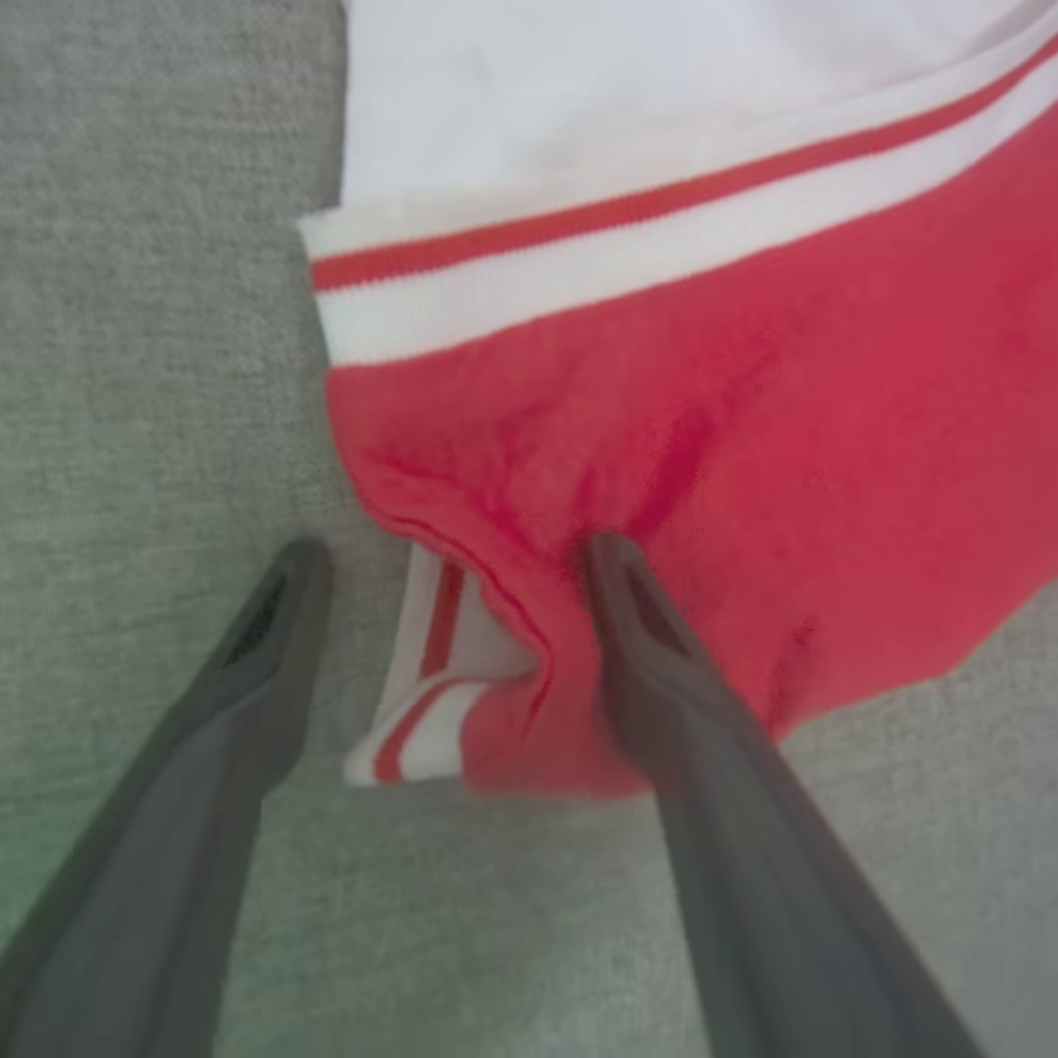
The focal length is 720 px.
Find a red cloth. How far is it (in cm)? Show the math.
Position in the image: (952, 366)
Edges: (813, 117), (971, 649)
Span in the image = √((971 − 813)² + (649 − 117)²) = 555 px
True span ≈ 9.8 cm
Distance from the camera = focal length × true span / span in the image = 720 × 9.8 / 555 = 12.7 cm
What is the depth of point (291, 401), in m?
0.094
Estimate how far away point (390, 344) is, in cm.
9.6
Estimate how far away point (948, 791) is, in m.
0.132
